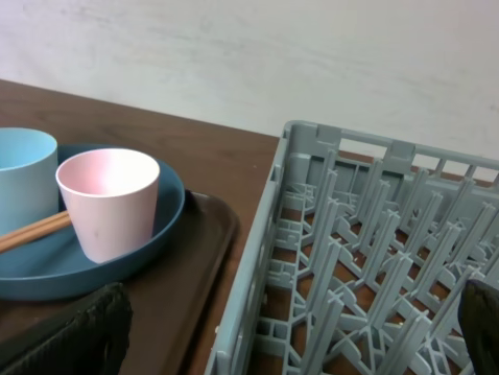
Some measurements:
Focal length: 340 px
Prompt: In a mirrored, selfie-style preview of this shot, which way from the pink cup located at (108, 177) is the light-blue cup located at (5, 156): left or right?
1. right
2. left
Response: 1

Prompt: If the light-blue cup located at (5, 156) is handed over to where the pink cup located at (108, 177) sits, which way does it travel in the image, right or left?
1. left
2. right
Response: 2

